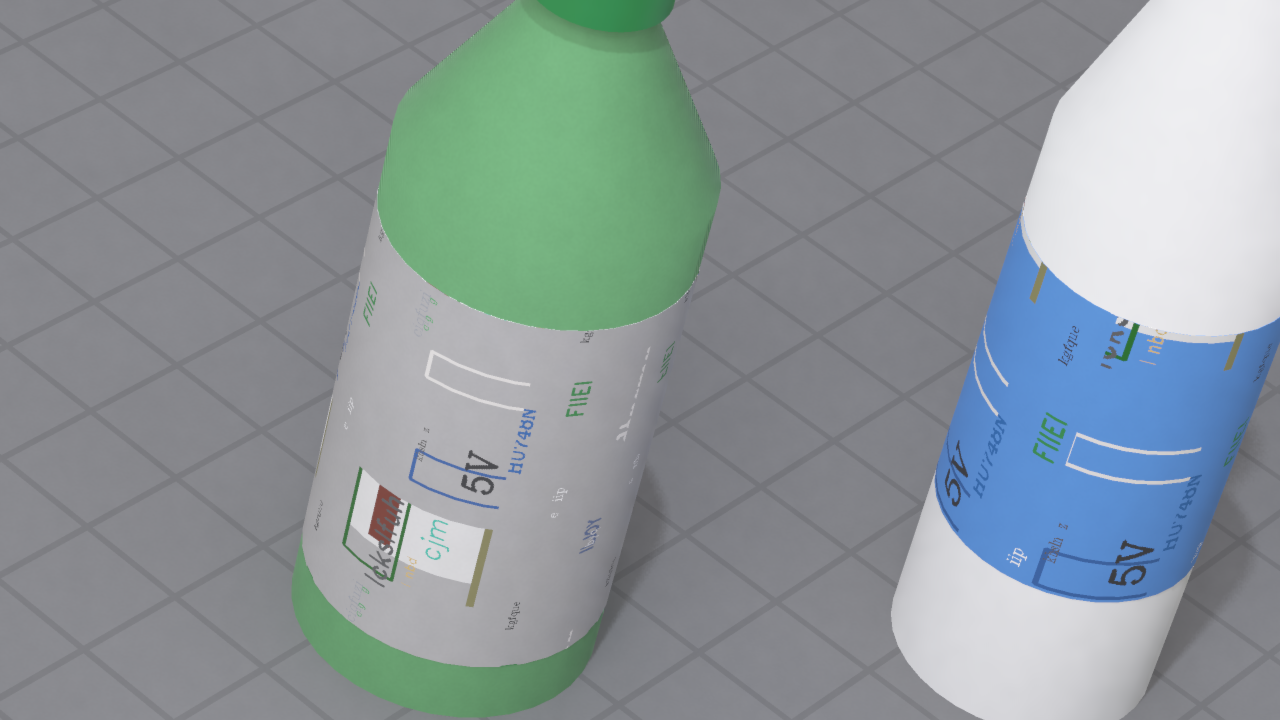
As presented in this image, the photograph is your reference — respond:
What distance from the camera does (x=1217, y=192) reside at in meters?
0.947

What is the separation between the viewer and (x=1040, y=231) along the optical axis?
974 mm

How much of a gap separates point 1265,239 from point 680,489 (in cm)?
17.6

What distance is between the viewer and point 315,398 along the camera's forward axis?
1.073 meters

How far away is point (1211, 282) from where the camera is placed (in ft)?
3.140

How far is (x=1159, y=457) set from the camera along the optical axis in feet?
3.239

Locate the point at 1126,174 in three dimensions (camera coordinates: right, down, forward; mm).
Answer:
(98, -37, 951)

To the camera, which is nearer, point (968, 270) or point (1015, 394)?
point (1015, 394)

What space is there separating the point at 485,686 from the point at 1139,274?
16.4 centimetres

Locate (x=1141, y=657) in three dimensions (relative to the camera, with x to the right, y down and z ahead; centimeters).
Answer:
(10.9, 6.5, 103.4)

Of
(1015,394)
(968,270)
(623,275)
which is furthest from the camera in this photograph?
(968,270)

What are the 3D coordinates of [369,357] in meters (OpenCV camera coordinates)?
(-0.055, -0.001, 0.962)

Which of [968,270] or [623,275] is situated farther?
[968,270]

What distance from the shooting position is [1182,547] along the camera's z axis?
3.323 ft

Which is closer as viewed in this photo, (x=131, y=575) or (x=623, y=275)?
(x=623, y=275)

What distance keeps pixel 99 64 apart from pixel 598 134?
0.263 m

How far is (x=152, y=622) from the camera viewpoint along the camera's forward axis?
1005 millimetres

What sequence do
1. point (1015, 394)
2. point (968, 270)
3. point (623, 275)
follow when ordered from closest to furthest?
point (623, 275), point (1015, 394), point (968, 270)

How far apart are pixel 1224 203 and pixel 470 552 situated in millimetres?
169

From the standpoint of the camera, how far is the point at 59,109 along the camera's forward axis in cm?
113.4

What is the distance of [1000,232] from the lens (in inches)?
46.29

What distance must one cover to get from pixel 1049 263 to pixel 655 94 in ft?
0.324

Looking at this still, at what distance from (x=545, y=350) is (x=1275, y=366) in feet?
0.916
